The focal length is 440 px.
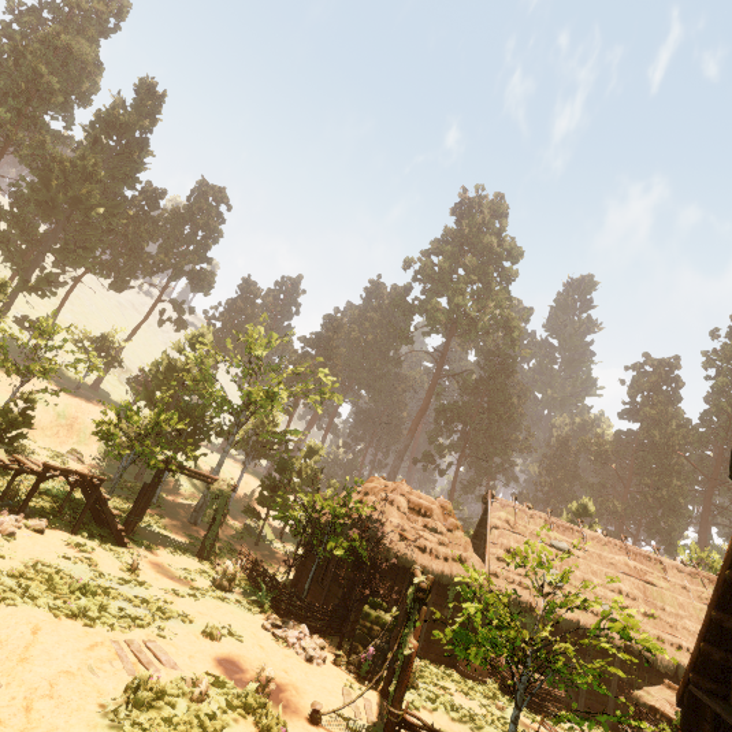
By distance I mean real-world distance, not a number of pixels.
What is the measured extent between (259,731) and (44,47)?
55225 mm

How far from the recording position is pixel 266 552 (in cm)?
3030

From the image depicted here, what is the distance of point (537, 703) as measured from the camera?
1726cm

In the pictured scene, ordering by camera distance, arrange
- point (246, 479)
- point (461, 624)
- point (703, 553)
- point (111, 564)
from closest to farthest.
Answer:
point (111, 564), point (461, 624), point (703, 553), point (246, 479)

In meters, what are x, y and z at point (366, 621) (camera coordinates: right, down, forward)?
(-0.03, 8.33, 14.63)

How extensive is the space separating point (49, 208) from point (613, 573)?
53245 mm

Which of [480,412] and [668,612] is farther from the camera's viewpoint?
[480,412]

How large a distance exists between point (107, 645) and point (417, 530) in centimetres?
1294

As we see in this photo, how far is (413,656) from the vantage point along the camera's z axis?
10342mm

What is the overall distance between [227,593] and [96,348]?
35.5 m

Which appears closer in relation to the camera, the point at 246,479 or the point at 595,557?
the point at 595,557

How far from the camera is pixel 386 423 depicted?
6829 cm

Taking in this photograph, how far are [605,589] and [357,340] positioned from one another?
48.4m

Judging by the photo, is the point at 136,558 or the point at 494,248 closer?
the point at 136,558

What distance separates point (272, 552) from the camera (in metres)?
31.1

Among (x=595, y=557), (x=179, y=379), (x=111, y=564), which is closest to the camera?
(x=111, y=564)

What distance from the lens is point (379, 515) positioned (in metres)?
17.9

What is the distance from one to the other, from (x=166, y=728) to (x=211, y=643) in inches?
180

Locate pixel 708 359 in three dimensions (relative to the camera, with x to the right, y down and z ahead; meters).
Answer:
(44.51, -1.06, 58.55)

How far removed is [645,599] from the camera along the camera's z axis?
21950mm

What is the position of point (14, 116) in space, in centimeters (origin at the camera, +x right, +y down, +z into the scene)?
(-3053, -2166, 3629)

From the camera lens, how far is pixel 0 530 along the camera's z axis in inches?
490

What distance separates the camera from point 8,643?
26.9ft
